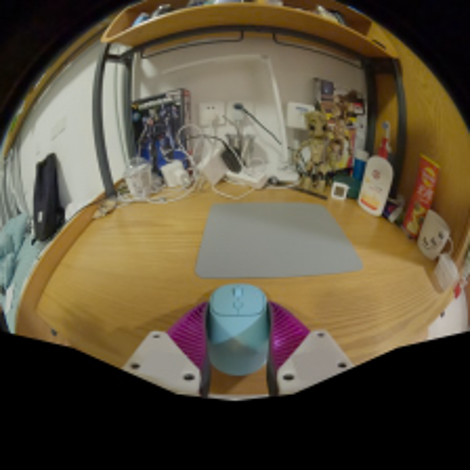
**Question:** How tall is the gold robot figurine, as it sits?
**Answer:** It stands 208 mm high.

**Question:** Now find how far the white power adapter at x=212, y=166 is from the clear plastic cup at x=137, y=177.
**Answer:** Best guess: 212 mm.

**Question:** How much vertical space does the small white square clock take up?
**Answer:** It stands 38 mm high.

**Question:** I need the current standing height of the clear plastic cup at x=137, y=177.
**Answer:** It stands 89 mm high.

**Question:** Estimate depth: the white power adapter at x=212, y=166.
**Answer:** Roughly 469 mm from the viewpoint.

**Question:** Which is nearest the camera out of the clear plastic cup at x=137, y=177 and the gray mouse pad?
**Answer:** That's the gray mouse pad.

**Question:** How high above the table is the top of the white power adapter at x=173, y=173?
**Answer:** It reaches 60 mm.

